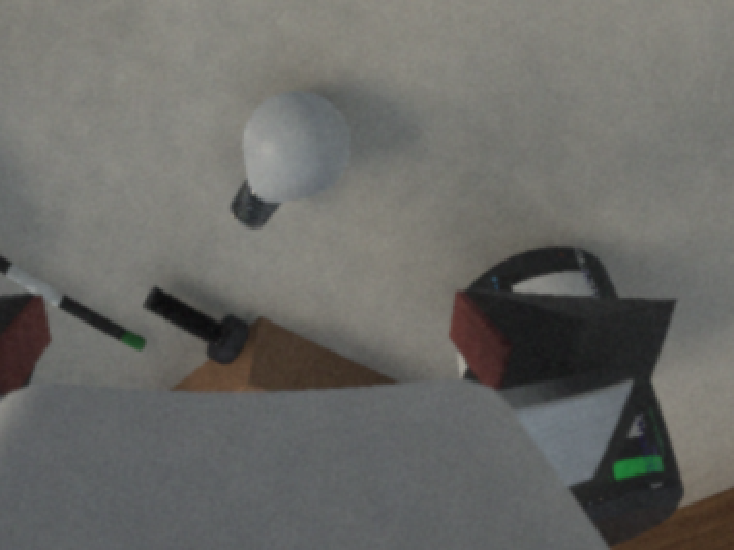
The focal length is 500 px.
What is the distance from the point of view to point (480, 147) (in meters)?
0.163

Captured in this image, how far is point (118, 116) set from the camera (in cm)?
14.8

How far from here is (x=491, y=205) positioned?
0.181 m

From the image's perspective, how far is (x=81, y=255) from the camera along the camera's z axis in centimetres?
19.8

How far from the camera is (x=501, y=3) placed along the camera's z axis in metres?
0.127

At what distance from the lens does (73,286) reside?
0.702 feet

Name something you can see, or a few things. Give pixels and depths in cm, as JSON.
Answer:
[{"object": "pen", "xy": [44, 288], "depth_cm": 20.9}, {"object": "bulb", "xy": [290, 154], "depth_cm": 12.7}, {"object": "bolt", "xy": [220, 335], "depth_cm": 21.3}]

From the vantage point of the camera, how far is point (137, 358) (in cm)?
25.7

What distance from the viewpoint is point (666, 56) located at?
0.139m
